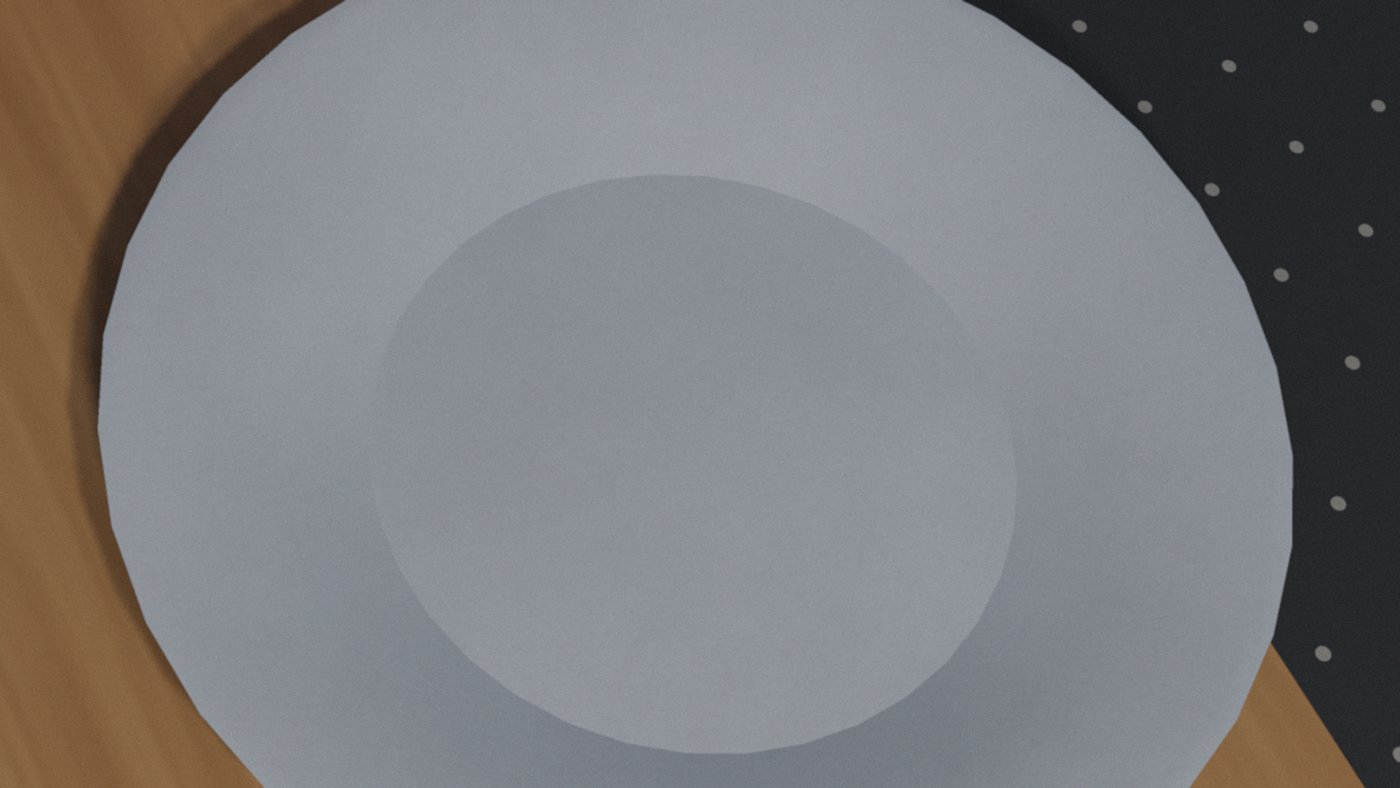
Question: Tell me how far into the scene the plate @ [691, 409] sits, measured from the camera.
Answer: 0.389 m

Question: Say the depth of pixel [480, 414].
Answer: 0.383 m

Question: Let me know the depth of pixel [483, 209].
Answer: 0.399 m

